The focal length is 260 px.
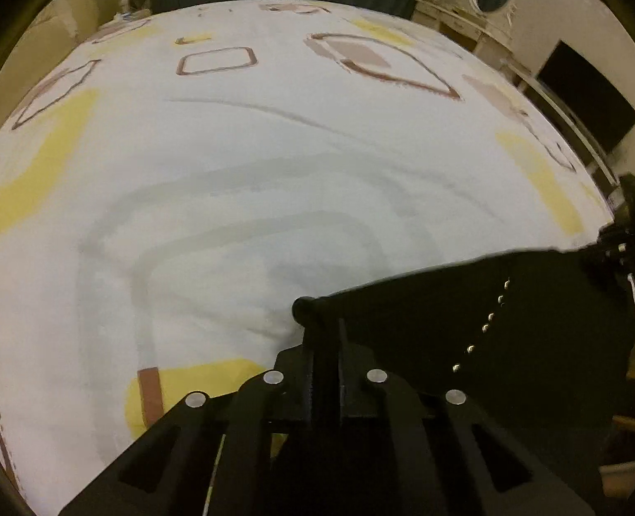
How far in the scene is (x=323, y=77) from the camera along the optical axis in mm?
248

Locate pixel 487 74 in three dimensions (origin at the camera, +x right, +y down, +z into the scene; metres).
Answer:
(0.633, -0.702, 0.597)

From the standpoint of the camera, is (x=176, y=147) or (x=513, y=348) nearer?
(x=513, y=348)

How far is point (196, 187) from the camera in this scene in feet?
0.492

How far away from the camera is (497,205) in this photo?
0.203m

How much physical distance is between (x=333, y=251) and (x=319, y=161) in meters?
0.075

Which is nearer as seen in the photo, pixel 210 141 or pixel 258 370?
pixel 258 370

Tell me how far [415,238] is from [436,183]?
68 mm

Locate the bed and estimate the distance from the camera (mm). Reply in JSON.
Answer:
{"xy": [261, 186], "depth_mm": 158}

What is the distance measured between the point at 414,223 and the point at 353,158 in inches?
2.71

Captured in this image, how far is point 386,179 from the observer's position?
181 mm

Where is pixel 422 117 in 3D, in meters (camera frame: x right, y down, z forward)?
(0.122, -0.165, 0.245)

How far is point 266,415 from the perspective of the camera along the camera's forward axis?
0.198ft

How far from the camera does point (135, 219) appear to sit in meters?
0.132

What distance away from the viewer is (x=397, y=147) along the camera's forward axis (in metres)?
0.204

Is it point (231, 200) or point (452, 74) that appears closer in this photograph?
point (231, 200)

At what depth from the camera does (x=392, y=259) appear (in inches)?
5.93

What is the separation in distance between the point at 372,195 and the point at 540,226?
230mm
